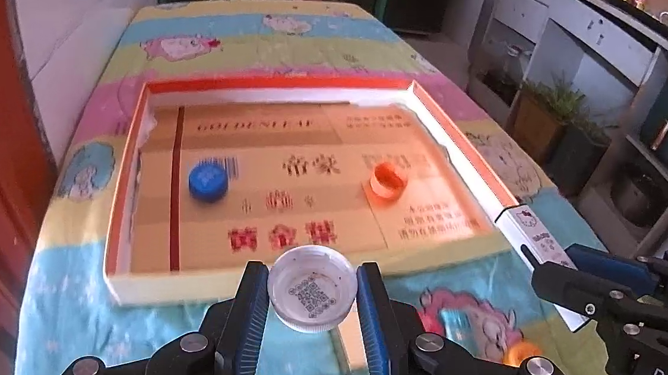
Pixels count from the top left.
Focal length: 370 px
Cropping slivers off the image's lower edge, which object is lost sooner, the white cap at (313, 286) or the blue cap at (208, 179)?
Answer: the white cap
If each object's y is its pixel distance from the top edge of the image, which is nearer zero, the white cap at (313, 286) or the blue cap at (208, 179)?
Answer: the blue cap
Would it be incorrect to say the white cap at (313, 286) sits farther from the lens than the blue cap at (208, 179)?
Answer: yes
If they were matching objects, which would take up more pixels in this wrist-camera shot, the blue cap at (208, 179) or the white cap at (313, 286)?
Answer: the white cap
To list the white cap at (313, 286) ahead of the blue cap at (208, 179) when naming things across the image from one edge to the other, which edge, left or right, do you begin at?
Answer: right
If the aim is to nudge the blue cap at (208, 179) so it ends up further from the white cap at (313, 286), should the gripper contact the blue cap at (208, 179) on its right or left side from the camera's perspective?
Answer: right
